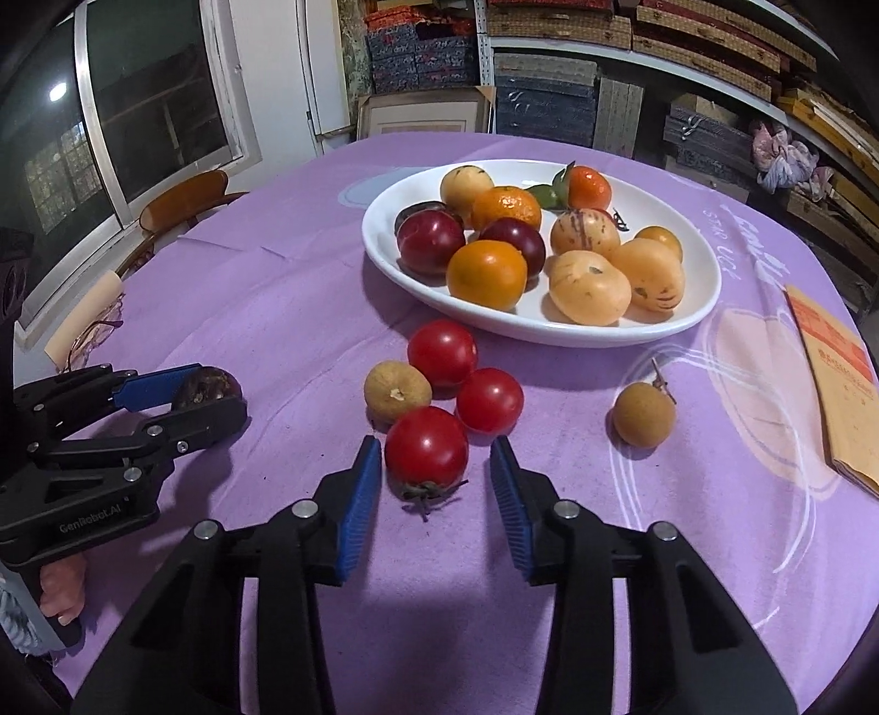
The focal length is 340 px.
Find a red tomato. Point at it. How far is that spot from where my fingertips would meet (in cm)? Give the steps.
Where the fingertips would meet: pixel (437, 455), depth ≈ 12.9 cm
Red tomato: pixel (489, 398), depth ≈ 12.9 cm
Forward = object depth − fingertip depth = 12.9 − 12.9 = 0.0 cm
Right of the fingertips ≈ 2.0 cm
Down from the fingertips ≈ -2.3 cm
Distance = √(forward² + right² + down²) = √(0.0² + 2.0² + (-2.3)²) = 3.0 cm
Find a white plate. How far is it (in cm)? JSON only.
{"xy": [535, 321], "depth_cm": 13.2}
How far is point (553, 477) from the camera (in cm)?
12.5
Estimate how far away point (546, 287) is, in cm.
19.1
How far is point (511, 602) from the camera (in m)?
0.10
